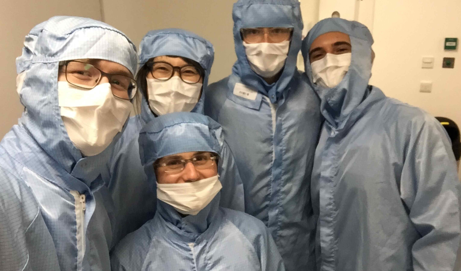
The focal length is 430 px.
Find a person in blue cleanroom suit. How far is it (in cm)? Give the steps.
Location: (160, 104)
Opposite edges: (134, 229), (184, 31)
Size in pixels = sqrt((184 - 134)^2 + (229 - 31)^2) = 204 px
True size: about 51.6 cm
Distance from the camera = focal length * true size / size in pixels = 430 * 51.6 / 204 = 108.8 cm
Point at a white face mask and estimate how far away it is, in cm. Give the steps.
Location: (92, 116)
Opposite edges: (63, 81), (111, 141)
Size in pixels = sqrt((111 - 63)^2 + (141 - 81)^2) = 77 px
True size: about 13.1 cm
Distance from the camera = focal length * true size / size in pixels = 430 * 13.1 / 77 = 73.2 cm
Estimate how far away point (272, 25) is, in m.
1.10
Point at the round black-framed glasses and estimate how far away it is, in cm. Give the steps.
Location: (169, 70)
Opposite edges: (147, 65), (202, 76)
Size in pixels = sqrt((202 - 147)^2 + (76 - 65)^2) = 56 px
True size: about 14.1 cm
Distance from the camera = focal length * true size / size in pixels = 430 * 14.1 / 56 = 108.3 cm
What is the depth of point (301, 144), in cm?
112.8
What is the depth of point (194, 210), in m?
0.93
